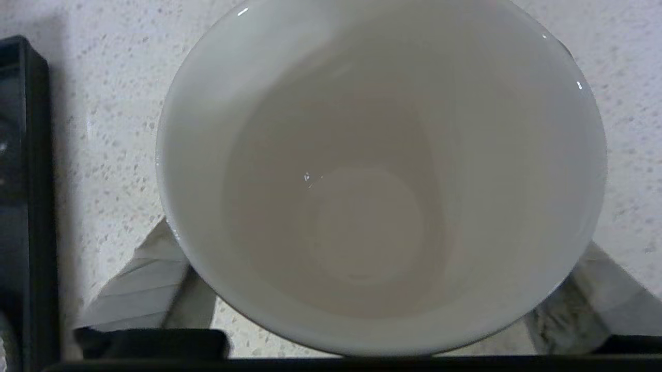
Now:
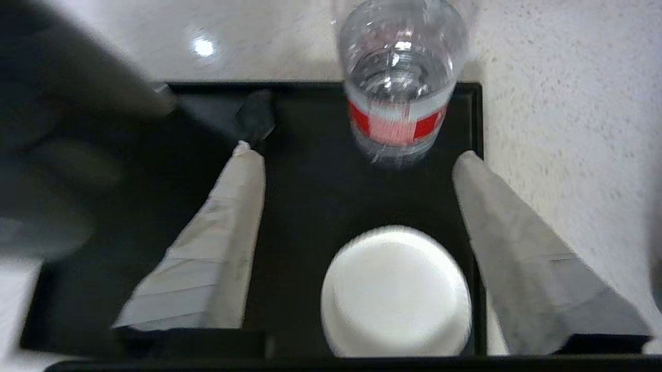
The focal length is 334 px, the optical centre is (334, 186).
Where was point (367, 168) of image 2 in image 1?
out of view
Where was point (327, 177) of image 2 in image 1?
out of view
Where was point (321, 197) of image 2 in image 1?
out of view
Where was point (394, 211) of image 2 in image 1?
out of view
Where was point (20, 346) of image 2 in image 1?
out of view
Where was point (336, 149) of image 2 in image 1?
out of view
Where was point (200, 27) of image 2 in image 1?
out of view
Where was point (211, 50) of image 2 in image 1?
out of view
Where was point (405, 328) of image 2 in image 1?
out of view
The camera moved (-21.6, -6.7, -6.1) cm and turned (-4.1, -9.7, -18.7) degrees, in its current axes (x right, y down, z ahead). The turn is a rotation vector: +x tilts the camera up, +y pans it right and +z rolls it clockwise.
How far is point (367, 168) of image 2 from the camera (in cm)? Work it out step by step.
In image 1: out of view, so can't triangulate
Depth by eye ≈ 26.4 cm
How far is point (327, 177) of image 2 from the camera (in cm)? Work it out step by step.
In image 1: out of view, so can't triangulate
Depth by eye ≈ 26.7 cm
